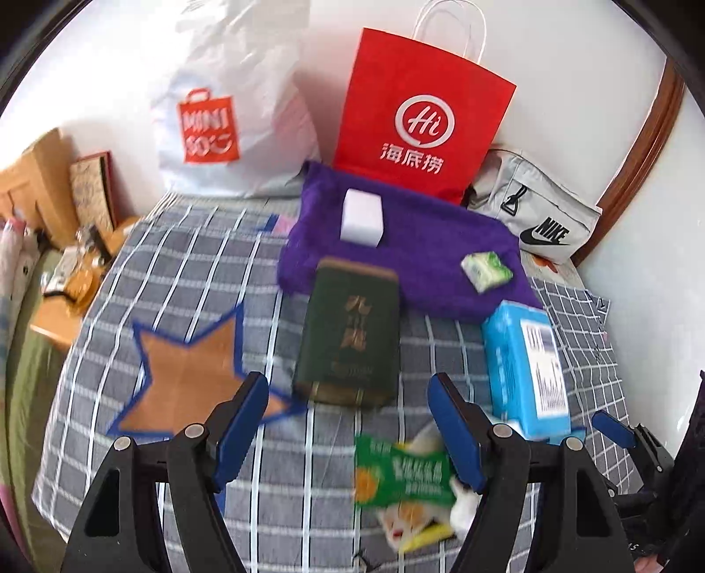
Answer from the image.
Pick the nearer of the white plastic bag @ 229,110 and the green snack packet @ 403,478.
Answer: The green snack packet.
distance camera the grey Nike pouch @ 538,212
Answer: 0.385 m.
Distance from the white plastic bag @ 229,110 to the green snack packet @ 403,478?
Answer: 0.377 m.
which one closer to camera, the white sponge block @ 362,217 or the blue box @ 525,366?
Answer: The blue box.
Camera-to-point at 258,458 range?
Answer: 0.191 m.
